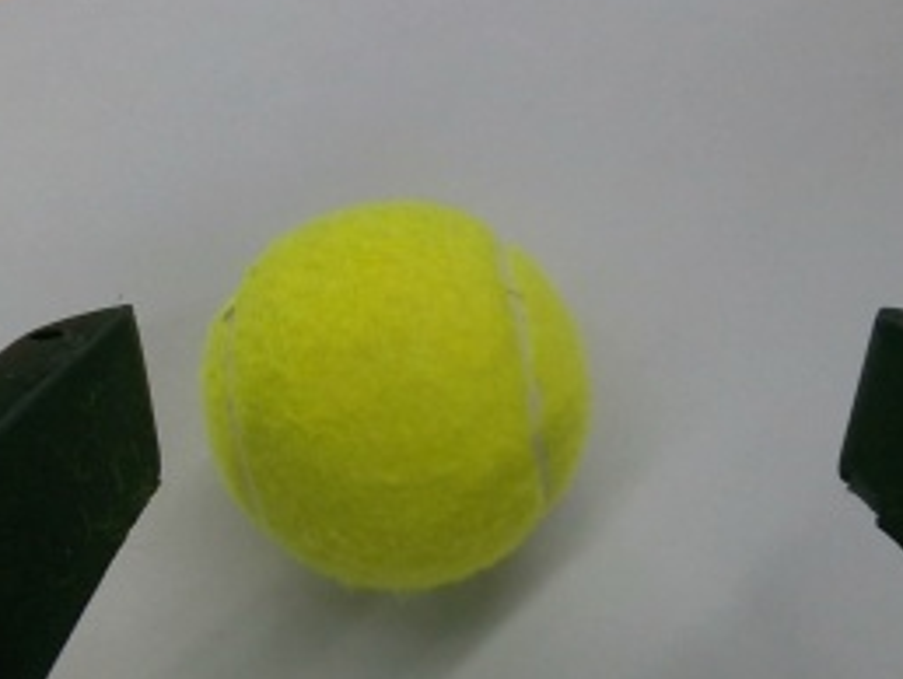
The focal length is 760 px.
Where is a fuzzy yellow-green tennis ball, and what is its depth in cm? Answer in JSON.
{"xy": [397, 390], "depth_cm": 10.1}
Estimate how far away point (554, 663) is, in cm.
14.8
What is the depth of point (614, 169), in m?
0.204
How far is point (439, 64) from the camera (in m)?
0.215
